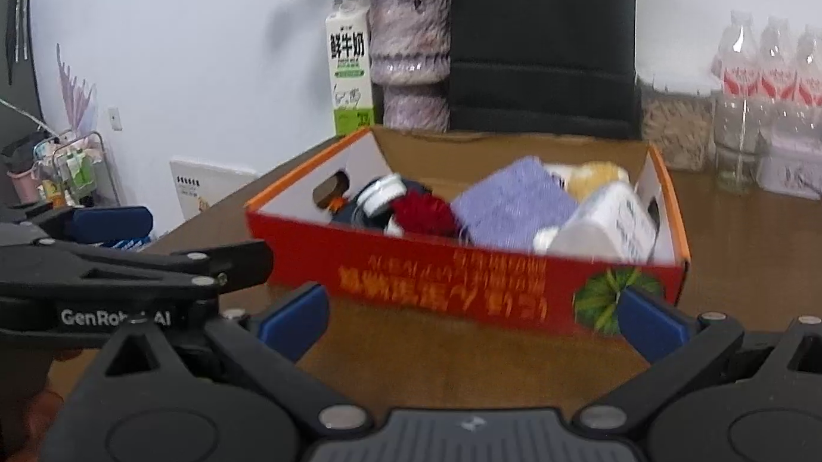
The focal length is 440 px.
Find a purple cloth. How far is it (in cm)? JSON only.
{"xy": [521, 200], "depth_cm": 36.3}
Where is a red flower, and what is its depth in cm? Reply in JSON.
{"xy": [419, 213], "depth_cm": 34.9}
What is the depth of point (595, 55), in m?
0.54
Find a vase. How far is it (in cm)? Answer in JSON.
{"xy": [409, 22], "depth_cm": 59.6}
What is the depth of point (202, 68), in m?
0.95
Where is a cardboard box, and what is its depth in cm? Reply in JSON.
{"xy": [551, 294], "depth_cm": 27.3}
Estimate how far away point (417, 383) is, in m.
0.26
